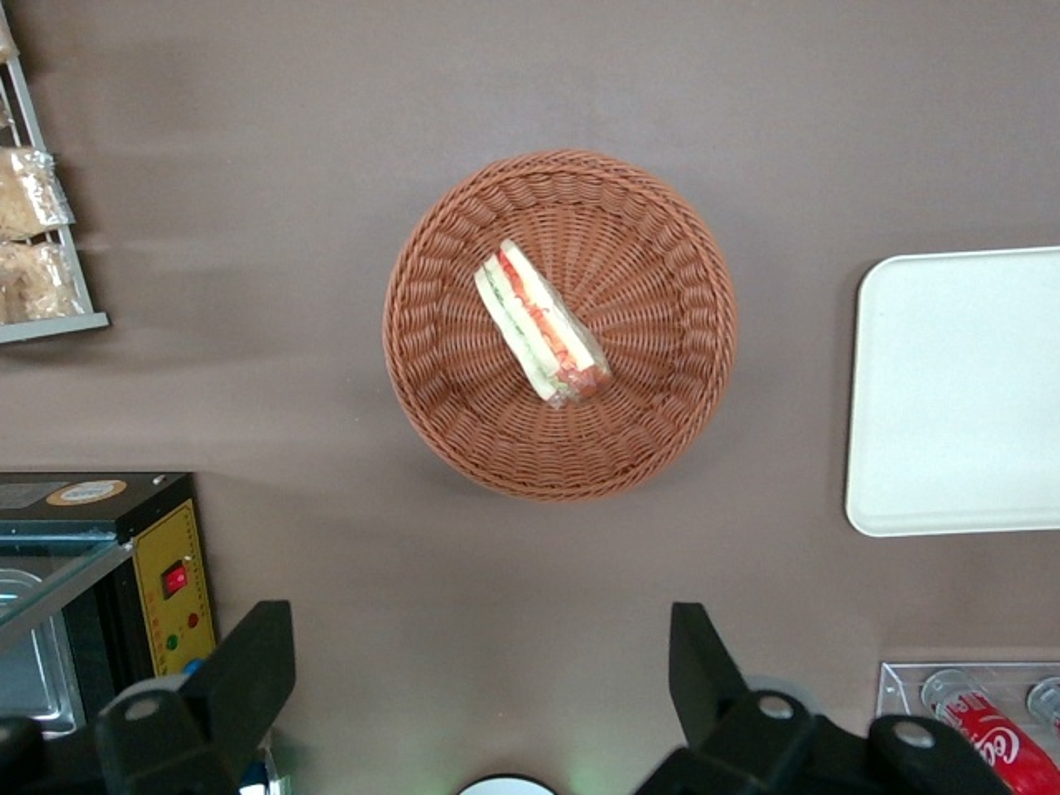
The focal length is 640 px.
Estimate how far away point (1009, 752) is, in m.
0.603
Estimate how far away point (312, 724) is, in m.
0.708
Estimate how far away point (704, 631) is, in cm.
12.9
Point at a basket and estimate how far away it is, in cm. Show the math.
Position in the image: (663, 282)
Endpoints: (383, 325), (736, 325)
Size in pixels = 736 - 383 = 353 px
True size: about 29.2 cm
Depth = focal length * true size / size in pixels = 640 * 29.2 / 353 = 52.9 cm
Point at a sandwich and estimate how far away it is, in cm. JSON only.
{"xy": [544, 327], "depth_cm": 48.8}
